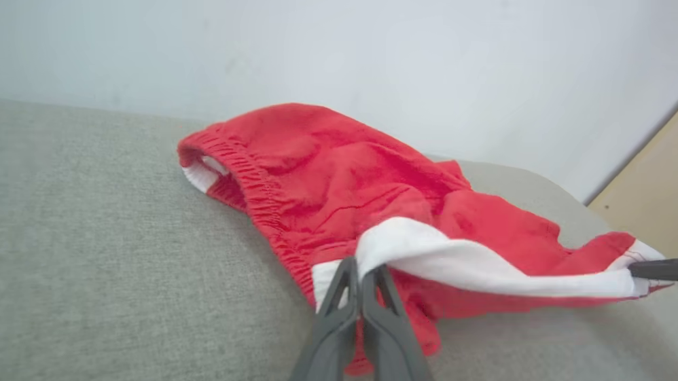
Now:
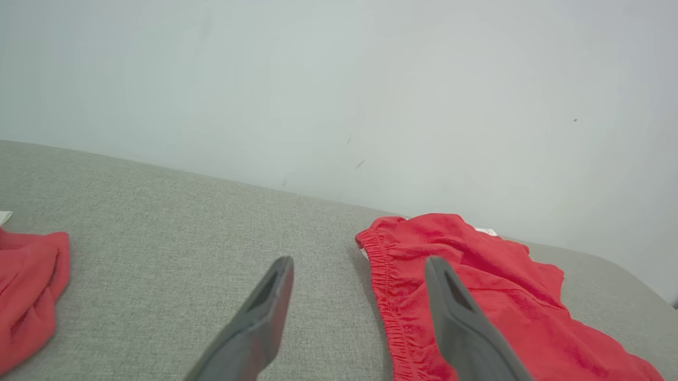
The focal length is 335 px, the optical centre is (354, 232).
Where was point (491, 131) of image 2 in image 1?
[405, 16]
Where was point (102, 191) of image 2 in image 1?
out of view
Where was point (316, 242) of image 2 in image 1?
[129, 197]
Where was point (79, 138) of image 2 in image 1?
out of view
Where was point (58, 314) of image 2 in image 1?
out of view
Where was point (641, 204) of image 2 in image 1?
[557, 107]
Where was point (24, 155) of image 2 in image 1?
out of view
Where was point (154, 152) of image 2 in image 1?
out of view
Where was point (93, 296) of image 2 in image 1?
out of view
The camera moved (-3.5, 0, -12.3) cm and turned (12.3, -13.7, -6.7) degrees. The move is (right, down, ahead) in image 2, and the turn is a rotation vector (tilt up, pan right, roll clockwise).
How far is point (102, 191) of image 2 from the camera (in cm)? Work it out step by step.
In image 1: out of view, so can't triangulate
Estimated depth ≈ 28.6 cm
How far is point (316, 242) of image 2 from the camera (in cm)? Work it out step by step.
In image 1: (129, 197)
Lens distortion: small
With the camera's turn undone = (129, 197) rotated by (-12.3, 13.7, 6.7) degrees = (233, 251)
Disparity in x = 233 - 316 = -83 px
Pixels from centre = 233 - 354 = -121 px
Depth = (focal length * move right - pixels from centre * move ahead) / disparity = (335 * (-3.5) - (-121) * (-12.3)) / (-83) = (-1172.5 - 1488.3) / (-83) = -2660.8 / (-83) = 32.1 cm
